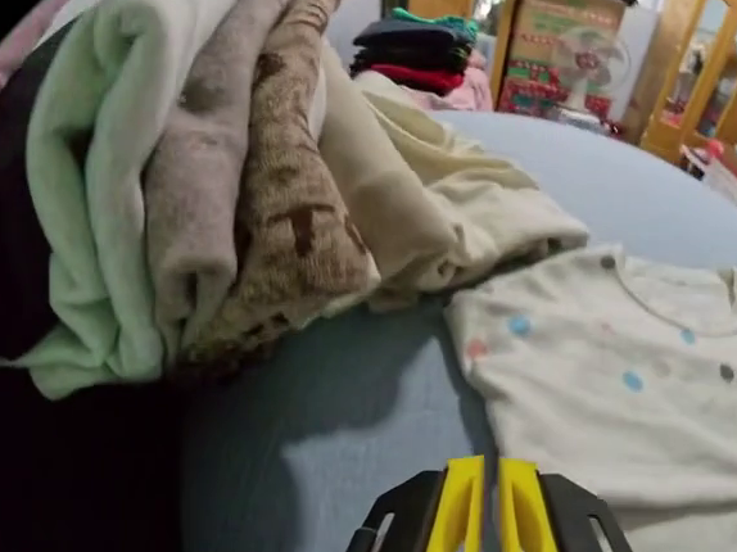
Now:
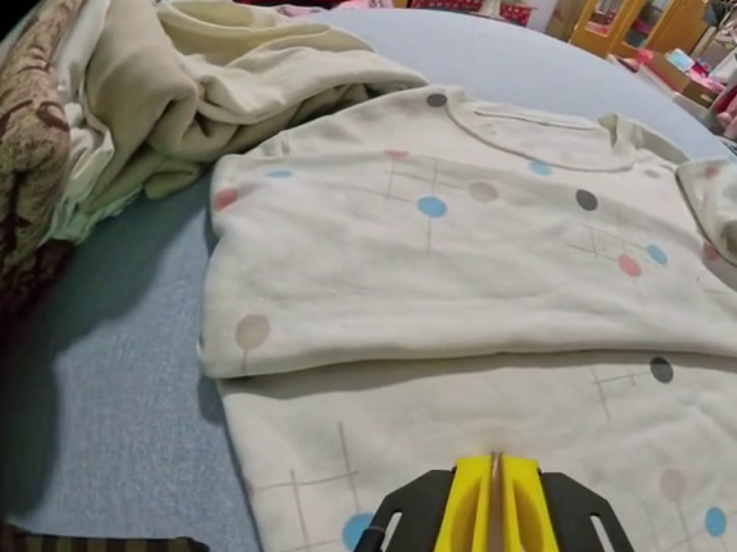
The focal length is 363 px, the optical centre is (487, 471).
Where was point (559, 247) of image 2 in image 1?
[713, 418]
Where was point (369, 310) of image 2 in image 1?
[608, 473]
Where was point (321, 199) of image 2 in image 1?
[558, 367]
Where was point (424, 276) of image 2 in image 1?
[636, 446]
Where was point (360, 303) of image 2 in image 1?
[601, 467]
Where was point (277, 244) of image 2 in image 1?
[541, 409]
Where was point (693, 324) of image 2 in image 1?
out of view
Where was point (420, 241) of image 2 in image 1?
[630, 415]
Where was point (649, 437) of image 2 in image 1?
out of view
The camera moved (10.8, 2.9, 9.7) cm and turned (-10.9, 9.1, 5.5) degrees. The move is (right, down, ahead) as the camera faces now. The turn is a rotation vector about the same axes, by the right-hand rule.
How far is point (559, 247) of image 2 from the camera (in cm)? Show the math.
Same point in image 1: (713, 418)
Lens distortion: too large to triangulate
Estimated depth ~ 22.5 cm
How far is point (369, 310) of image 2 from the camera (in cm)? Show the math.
Same point in image 1: (608, 473)
Lens distortion: too large to triangulate
Estimated depth ~ 17.5 cm
